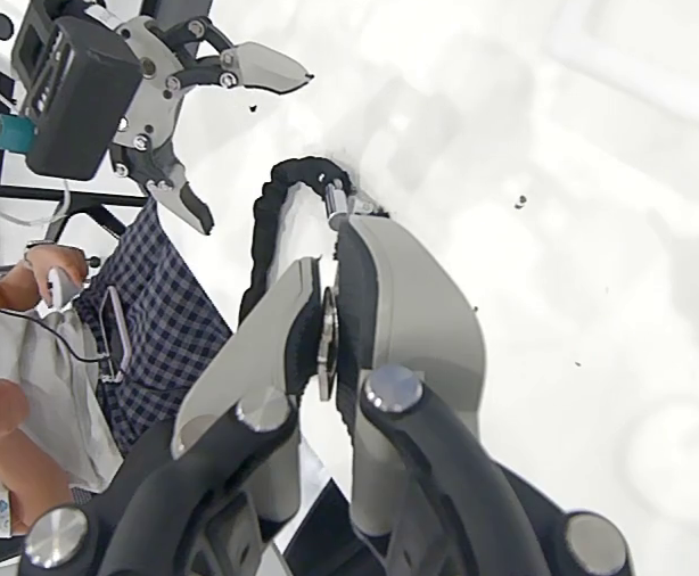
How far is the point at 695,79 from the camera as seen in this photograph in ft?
0.786

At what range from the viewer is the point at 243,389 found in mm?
93

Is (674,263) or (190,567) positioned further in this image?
(674,263)

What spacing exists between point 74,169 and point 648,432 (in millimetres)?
326

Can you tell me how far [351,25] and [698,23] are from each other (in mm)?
289

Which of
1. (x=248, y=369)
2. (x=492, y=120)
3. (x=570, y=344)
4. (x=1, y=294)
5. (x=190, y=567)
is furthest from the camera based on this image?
(x=1, y=294)

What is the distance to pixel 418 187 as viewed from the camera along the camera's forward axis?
408 millimetres

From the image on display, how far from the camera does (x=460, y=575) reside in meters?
0.066

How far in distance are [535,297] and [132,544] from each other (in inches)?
12.29

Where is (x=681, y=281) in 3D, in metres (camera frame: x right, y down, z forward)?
(0.172, -0.002, 0.282)

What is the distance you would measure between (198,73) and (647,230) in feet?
0.884

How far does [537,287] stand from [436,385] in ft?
0.862

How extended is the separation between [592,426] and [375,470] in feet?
0.892

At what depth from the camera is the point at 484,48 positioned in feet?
1.182

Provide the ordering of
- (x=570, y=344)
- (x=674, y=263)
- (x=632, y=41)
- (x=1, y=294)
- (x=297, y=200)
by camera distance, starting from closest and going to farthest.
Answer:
1. (x=632, y=41)
2. (x=674, y=263)
3. (x=570, y=344)
4. (x=297, y=200)
5. (x=1, y=294)

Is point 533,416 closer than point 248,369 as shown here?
No

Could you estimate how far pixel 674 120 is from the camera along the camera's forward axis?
279 millimetres

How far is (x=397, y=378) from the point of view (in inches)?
3.51

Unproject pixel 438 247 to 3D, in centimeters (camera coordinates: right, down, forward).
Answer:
(6.1, -2.8, 39.6)

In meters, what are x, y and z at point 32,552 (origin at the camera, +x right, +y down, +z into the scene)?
(-0.041, 0.034, 0.069)

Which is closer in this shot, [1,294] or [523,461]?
[523,461]

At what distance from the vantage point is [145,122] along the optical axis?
0.324m

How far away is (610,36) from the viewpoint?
0.265 meters
